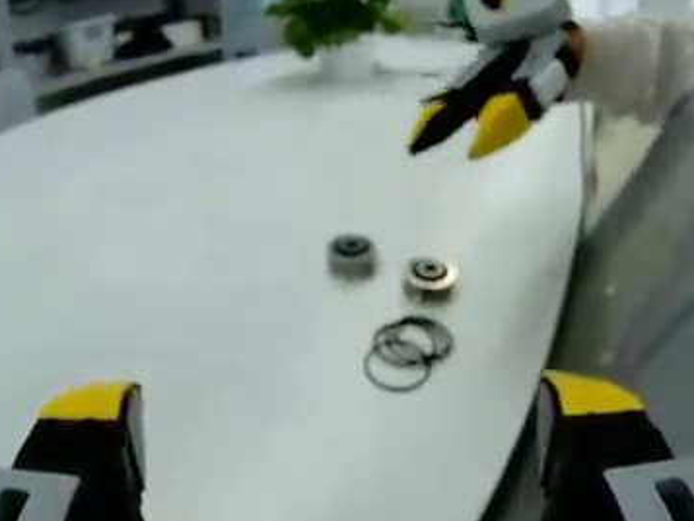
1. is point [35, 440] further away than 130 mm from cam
No
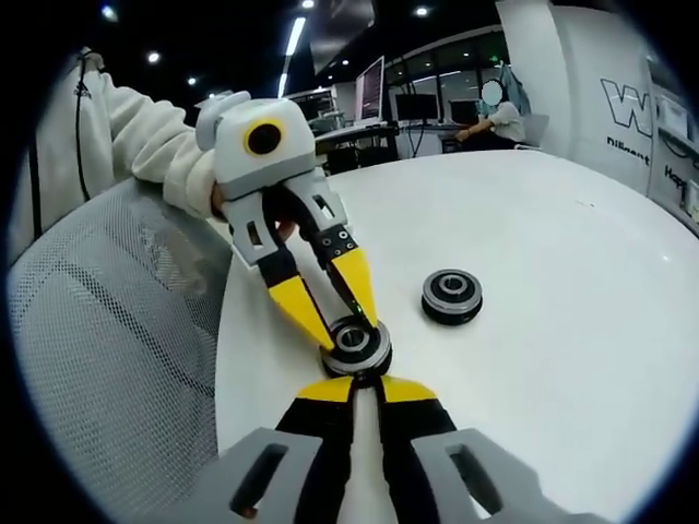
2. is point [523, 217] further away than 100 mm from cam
Yes
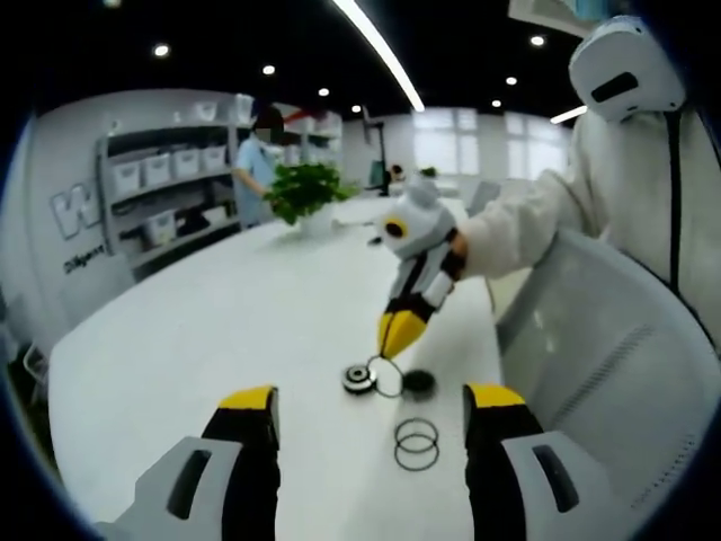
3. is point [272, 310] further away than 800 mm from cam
No
